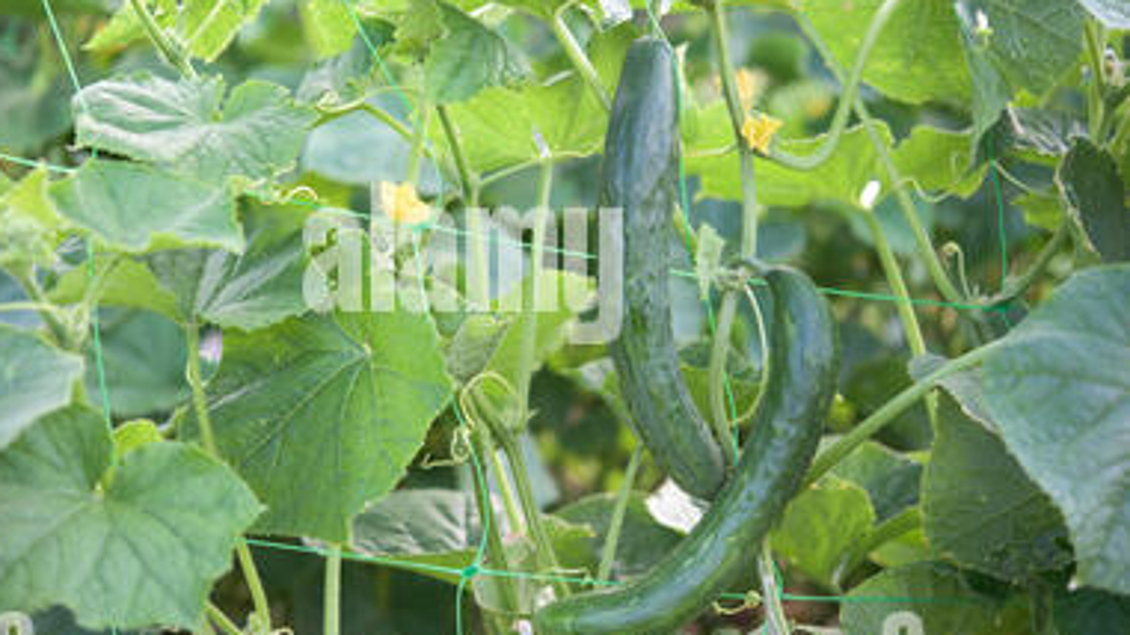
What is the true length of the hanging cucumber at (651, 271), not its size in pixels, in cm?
about 21.9 centimetres

